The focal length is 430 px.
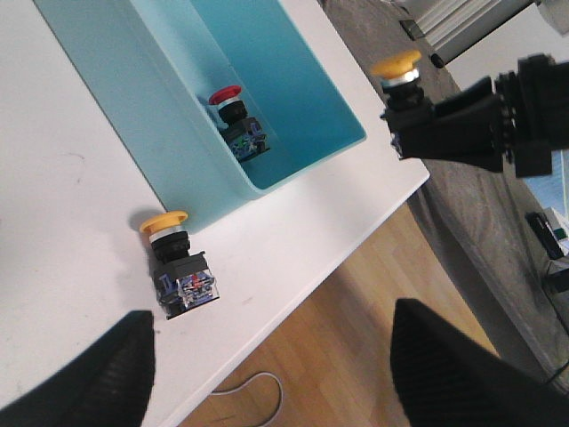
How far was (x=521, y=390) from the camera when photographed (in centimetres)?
7.2

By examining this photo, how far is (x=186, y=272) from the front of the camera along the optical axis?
1.063 ft

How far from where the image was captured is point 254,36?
54.6cm

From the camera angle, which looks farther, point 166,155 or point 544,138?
point 166,155

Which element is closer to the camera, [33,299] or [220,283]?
[33,299]

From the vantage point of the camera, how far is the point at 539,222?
1.09m

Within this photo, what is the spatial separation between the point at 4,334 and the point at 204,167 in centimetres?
16.4

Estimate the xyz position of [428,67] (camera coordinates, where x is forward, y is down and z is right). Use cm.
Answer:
(123.6, -35.6, 40.4)

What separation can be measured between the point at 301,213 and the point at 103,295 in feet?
0.85

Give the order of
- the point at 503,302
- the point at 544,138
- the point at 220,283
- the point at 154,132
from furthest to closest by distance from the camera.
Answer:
the point at 503,302
the point at 220,283
the point at 154,132
the point at 544,138

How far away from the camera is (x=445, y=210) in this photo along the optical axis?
32.74 inches

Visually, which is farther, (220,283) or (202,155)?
(220,283)

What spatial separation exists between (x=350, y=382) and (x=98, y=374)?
57.36 inches

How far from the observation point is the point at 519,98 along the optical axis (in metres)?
0.29

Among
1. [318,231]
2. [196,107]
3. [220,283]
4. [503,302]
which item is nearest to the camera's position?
[196,107]

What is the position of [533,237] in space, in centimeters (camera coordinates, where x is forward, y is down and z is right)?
(107.2, 10.5, 60.7)

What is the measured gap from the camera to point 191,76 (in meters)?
0.50

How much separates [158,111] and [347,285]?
1376mm

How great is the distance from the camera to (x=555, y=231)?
1.07 metres

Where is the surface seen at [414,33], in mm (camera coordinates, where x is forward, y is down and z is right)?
(1319, -482, 391)

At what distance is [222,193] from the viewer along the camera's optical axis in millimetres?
332

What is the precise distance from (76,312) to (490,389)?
0.947 ft

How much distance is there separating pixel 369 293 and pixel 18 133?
152.4cm
